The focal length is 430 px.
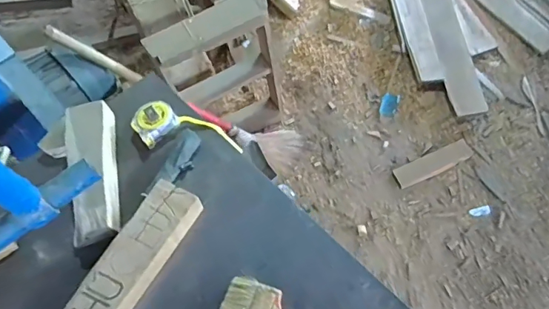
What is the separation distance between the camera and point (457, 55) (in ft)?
5.68

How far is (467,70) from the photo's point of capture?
169.8 centimetres

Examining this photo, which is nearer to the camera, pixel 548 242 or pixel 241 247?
pixel 241 247

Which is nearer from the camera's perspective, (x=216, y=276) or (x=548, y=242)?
(x=216, y=276)

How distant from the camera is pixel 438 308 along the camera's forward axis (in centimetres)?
122.2

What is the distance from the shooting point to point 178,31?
120.4 centimetres

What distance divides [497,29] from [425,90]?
1.421 feet

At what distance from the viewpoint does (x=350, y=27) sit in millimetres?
1907

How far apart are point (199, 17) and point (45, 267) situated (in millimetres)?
781

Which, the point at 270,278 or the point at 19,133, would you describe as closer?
the point at 270,278

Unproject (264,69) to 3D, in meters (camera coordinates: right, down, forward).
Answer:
(-0.030, -0.277, 1.458)

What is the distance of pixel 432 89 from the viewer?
170.1 centimetres

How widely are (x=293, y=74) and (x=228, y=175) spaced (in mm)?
1207

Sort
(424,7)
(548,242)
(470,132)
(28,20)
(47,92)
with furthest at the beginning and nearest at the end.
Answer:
(28,20) > (424,7) > (470,132) > (548,242) > (47,92)

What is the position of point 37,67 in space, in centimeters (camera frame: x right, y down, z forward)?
(-60.4, -21.6, 117.6)

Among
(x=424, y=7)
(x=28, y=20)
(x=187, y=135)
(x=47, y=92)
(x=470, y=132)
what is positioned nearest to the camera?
(x=187, y=135)

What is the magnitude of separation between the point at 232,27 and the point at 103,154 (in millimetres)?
650

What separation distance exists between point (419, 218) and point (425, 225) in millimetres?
31

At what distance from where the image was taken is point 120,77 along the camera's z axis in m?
1.25

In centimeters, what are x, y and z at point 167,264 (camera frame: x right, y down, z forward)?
(-15.2, 15.8, 61.0)

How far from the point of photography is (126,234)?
0.62m

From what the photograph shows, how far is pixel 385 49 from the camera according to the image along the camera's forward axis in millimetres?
1847

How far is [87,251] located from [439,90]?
1.44 m
